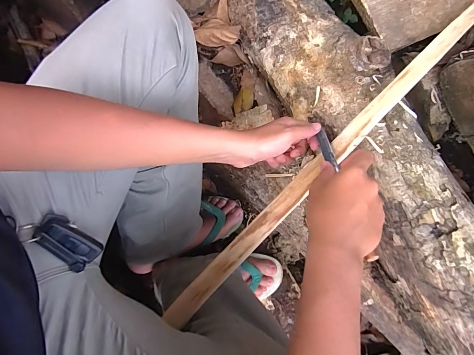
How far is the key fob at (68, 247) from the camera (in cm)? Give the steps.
Edge pixels: (42, 220), (93, 261)
Physical size ≈ 8.0 cm
Size in the image = √((93 − 42)² + (261 − 220)²) = 65 px
Focal length ≈ 300 px
Depth = focal length × physical size / size in the image = 300 × 8.0 / 65 = 36.9 cm
